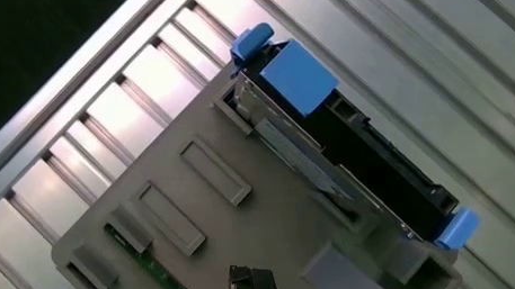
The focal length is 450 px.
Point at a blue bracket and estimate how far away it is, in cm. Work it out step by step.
Position in the image: (464, 220)
Edge pixels: (446, 248), (472, 210)
Apparent size = √((472 − 446)² + (248 − 210)²) = 46 px
Real size ≈ 1.8 cm
Depth = focal length × real size ÷ apparent size = 450 × 1.8 ÷ 46 = 17.6 cm
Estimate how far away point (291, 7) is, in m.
0.34
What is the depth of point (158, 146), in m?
0.32
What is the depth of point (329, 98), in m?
0.18
